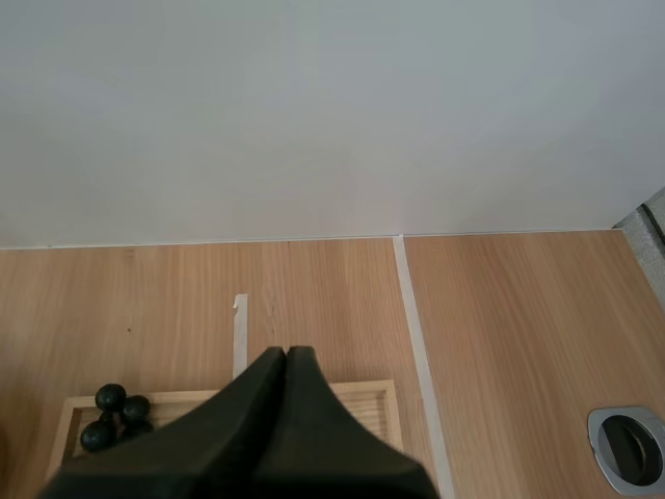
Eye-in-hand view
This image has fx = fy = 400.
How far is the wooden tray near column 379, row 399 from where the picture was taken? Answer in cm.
Depth: 34.5 centimeters.

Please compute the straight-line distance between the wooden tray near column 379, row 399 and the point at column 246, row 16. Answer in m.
Estimated: 0.297 meters.

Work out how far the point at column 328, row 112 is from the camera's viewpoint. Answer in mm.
It's 281 millimeters away.

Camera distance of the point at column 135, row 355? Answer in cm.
That's 35.6 centimeters.

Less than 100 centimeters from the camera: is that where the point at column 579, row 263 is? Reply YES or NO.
YES.

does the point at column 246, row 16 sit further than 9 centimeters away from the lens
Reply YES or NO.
YES.

